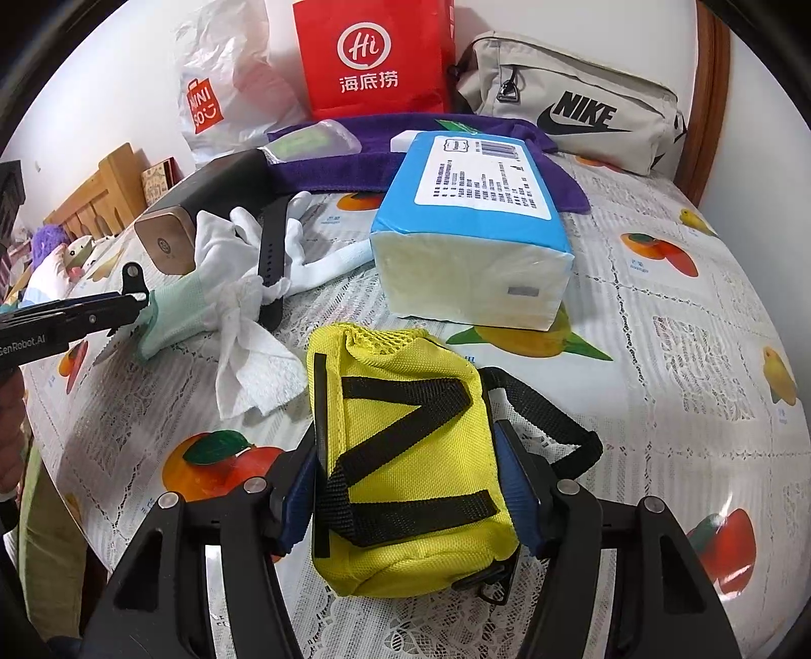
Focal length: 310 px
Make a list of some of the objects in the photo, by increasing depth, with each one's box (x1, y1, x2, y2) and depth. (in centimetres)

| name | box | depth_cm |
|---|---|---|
| blue tissue pack | [371, 132, 574, 330] | 12.0 |
| white glove | [137, 211, 307, 419] | 15.1 |
| white glove | [230, 192, 374, 297] | 18.5 |
| purple towel | [270, 113, 590, 213] | 24.1 |
| clear plastic package | [261, 120, 361, 164] | 32.0 |

